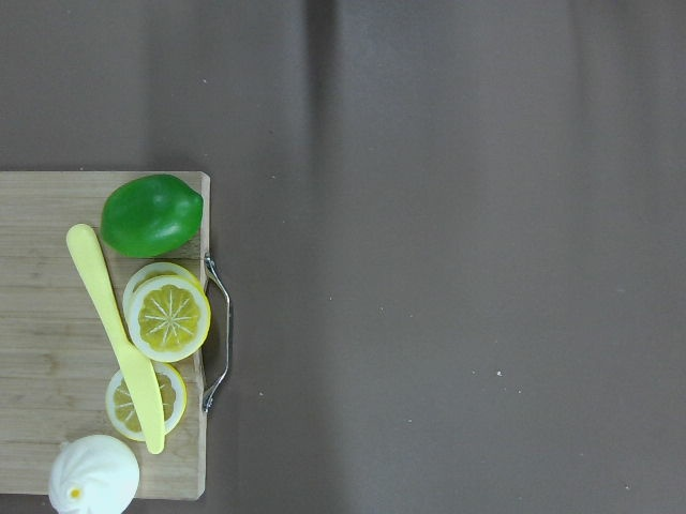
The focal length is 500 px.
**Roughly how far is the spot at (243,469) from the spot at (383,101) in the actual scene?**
29.7 cm

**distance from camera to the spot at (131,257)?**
36.3 cm

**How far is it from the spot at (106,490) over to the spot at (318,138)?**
28.6 cm

